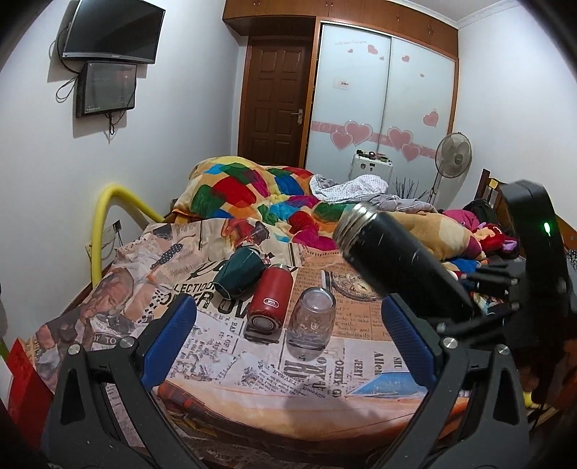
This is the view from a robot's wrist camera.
* **pixel of the fan:** x=453, y=159
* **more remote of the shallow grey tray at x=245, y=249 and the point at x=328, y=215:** Not in the image
* **3D dist the yellow rail at x=98, y=225 to the point at x=344, y=135:** 84.0 in
* **the point at x=216, y=308 camera depth:** 14.5 in
* **depth at the red flask at x=271, y=303:** 12.7 in
